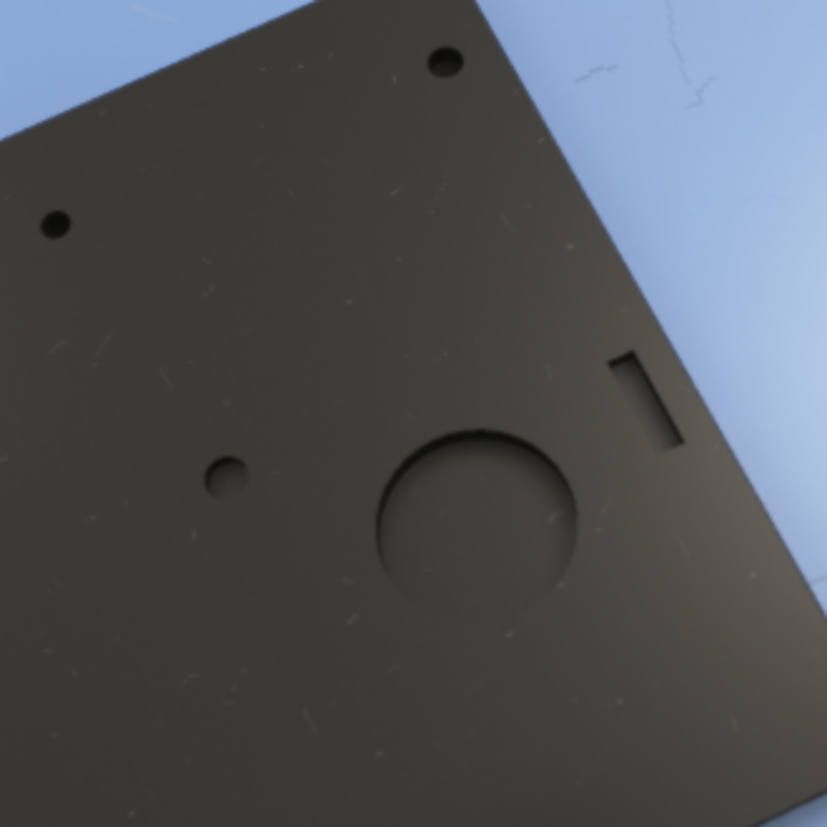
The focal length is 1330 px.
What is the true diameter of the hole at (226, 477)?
0.7 cm.
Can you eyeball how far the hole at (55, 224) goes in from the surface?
0.4 cm.
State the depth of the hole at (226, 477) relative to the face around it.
0.3 cm.
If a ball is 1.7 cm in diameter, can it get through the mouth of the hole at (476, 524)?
Yes.
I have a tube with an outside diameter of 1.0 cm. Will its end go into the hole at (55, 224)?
No.
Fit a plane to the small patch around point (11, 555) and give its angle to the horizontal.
0 deg.
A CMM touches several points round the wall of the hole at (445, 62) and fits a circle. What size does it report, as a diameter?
0.6 cm.
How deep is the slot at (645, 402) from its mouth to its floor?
0.3 cm.
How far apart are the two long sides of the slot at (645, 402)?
0.5 cm.
